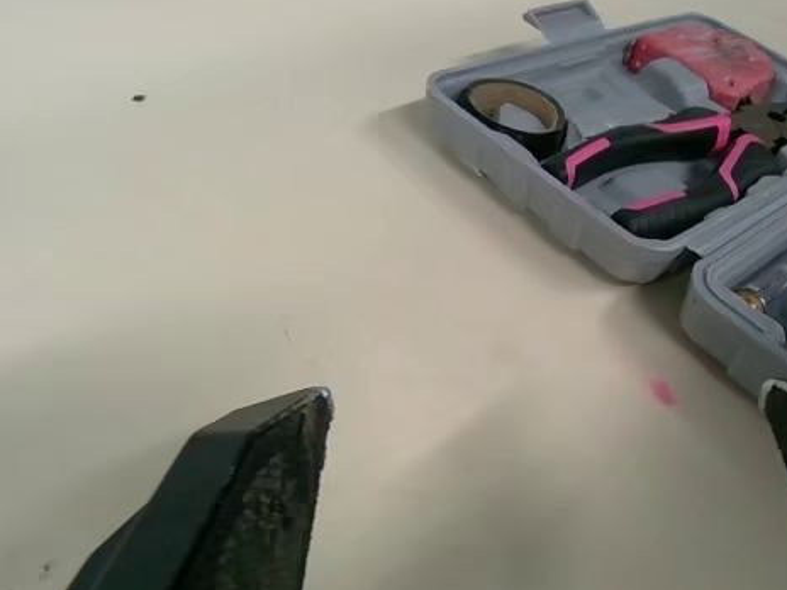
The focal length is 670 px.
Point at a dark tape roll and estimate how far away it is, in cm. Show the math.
Location: (484, 95)
Endpoints: (473, 82), (564, 141)
Span in the image = sqrt((564 - 473)**2 + (141 - 82)**2) = 108 px
Physical span ~ 4.2 cm
Depth = focal length * physical span / span in the image = 670 * 4.2 / 108 = 26.1 cm
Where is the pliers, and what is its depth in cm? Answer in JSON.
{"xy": [696, 133], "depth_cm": 26.2}
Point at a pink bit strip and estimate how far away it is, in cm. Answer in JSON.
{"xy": [582, 155], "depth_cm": 23.1}
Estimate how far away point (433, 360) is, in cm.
17.8
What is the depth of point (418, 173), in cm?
22.5
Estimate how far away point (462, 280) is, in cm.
19.7
